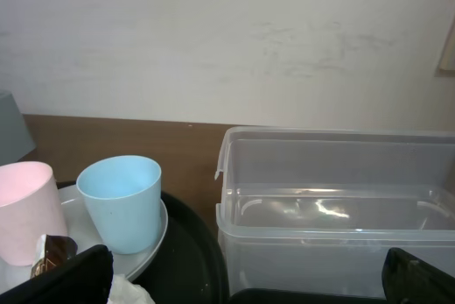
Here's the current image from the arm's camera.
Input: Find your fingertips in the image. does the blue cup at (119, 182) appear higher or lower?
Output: higher
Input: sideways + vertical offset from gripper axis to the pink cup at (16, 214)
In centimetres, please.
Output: left by 19.7 centimeters and down by 7.3 centimeters
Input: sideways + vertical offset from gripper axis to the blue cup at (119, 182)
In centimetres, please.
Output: left by 13.5 centimeters and down by 7.8 centimeters
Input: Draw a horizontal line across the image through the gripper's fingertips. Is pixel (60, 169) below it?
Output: no
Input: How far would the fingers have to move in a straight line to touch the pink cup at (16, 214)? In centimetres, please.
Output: approx. 24.4 centimeters
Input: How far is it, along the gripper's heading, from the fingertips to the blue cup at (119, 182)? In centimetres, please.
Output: approx. 18.8 centimeters
